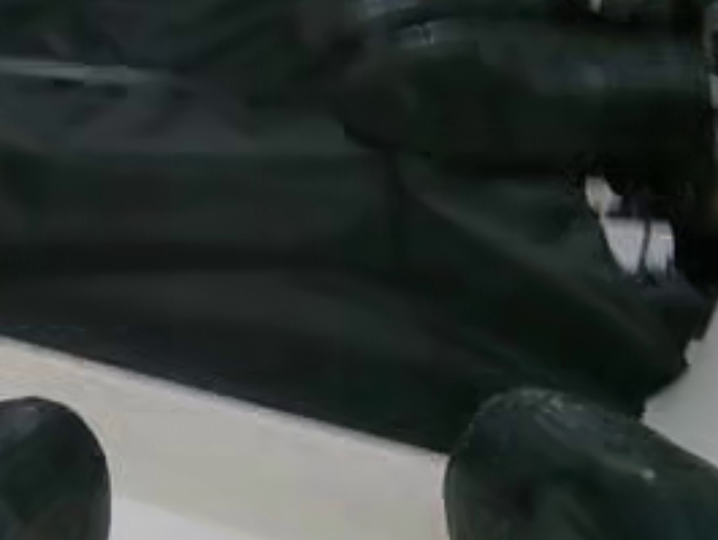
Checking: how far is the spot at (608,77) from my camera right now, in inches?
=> Approx. 9.7 in
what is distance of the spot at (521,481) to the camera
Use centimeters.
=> Approx. 8.9 cm
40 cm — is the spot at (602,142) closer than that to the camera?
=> Yes
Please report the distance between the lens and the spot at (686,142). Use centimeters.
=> Approx. 25.2 cm
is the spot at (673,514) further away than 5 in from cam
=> No
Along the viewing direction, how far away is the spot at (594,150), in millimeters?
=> Approx. 252 mm
